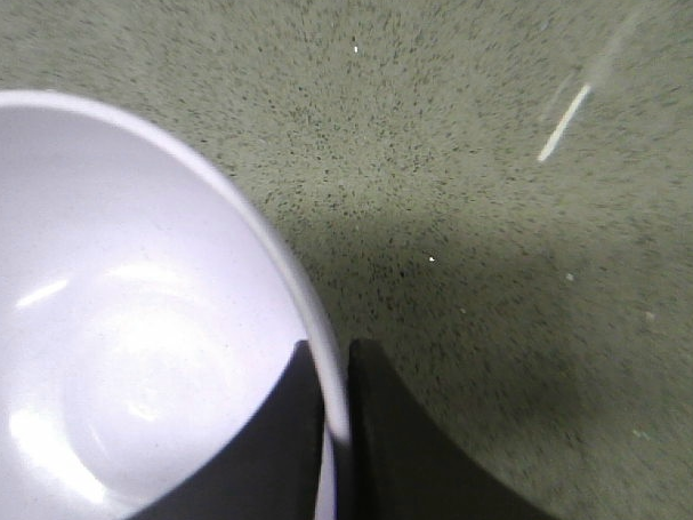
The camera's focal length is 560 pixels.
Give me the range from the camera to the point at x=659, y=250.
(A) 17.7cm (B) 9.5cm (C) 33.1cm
(C) 33.1cm
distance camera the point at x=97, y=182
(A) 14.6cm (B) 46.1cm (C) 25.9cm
(A) 14.6cm
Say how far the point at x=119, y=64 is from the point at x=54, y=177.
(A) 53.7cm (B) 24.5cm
(B) 24.5cm
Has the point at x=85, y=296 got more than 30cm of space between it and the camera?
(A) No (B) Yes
(A) No
